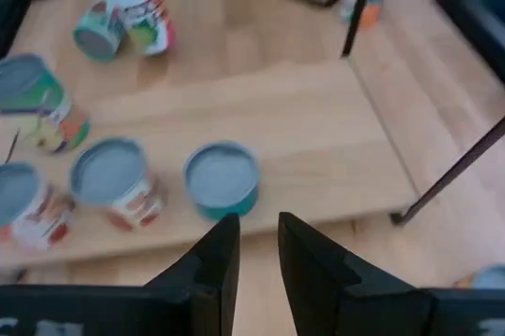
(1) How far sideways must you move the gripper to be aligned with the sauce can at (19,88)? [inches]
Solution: 8.0 inches left
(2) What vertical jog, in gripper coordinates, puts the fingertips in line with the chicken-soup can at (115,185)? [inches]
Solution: 1.4 inches down
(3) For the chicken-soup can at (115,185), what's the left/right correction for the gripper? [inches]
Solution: 3.9 inches left
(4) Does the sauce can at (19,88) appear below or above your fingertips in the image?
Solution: above
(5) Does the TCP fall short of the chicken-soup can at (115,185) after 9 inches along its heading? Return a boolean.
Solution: false
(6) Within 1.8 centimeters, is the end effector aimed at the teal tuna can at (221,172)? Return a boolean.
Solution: false
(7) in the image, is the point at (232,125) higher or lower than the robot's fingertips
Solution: higher
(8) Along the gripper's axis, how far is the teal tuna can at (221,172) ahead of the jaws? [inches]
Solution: 5.9 inches
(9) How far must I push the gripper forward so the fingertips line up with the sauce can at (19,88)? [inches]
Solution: 7.3 inches
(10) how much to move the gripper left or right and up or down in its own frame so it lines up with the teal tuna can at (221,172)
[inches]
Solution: 0.7 inches left / 1.4 inches down
